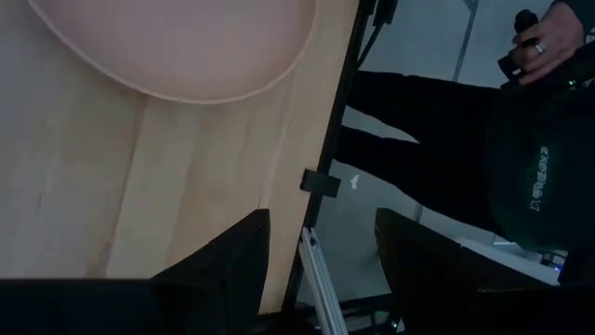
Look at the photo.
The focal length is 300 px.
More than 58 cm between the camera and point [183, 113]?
No.
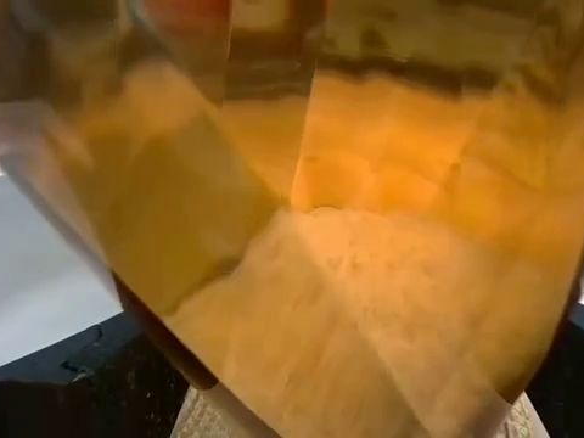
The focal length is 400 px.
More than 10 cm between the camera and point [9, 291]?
Yes.
